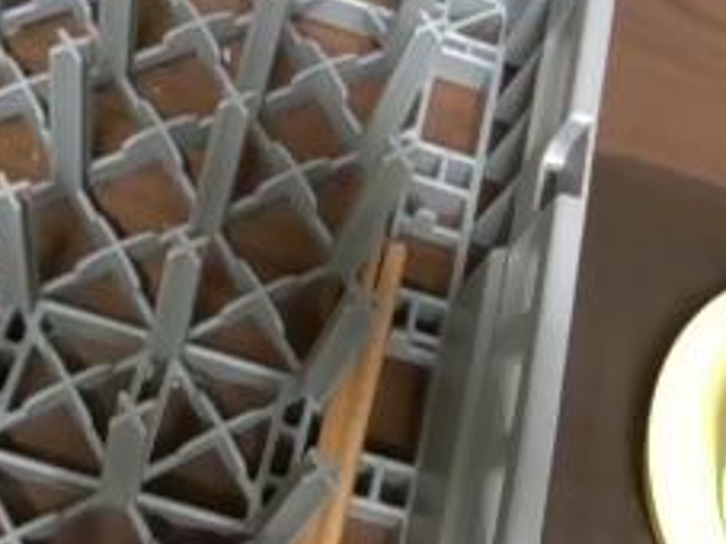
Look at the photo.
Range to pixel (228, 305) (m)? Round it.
Close to 0.38 m.
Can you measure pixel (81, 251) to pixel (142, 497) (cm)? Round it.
It's about 10 cm.
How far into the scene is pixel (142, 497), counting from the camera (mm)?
It's roughly 331 mm from the lens.
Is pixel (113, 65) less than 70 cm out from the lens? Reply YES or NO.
YES
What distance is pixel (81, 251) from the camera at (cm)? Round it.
Looks like 37 cm.
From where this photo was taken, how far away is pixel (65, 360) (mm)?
The depth is 353 mm.
